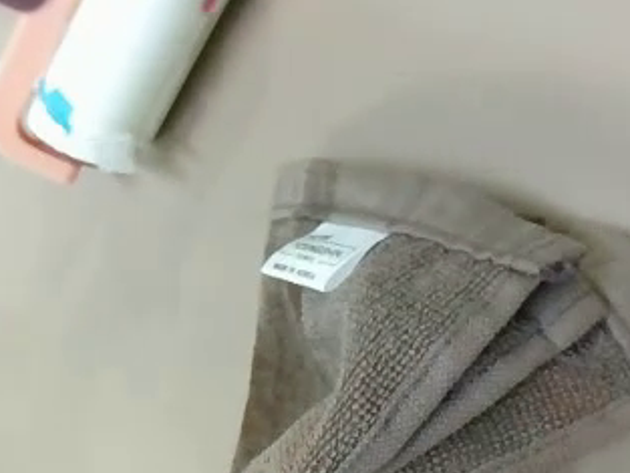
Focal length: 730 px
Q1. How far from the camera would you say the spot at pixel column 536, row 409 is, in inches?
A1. 6.9

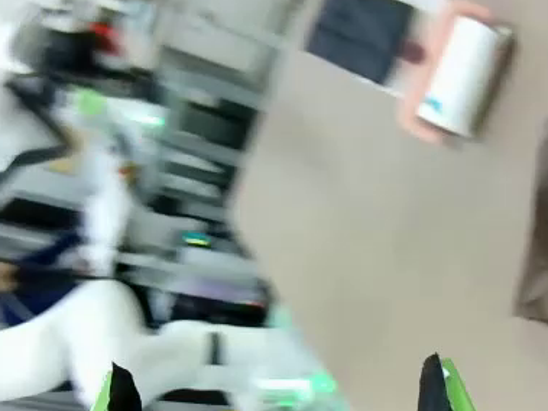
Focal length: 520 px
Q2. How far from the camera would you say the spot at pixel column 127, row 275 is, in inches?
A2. 91.8

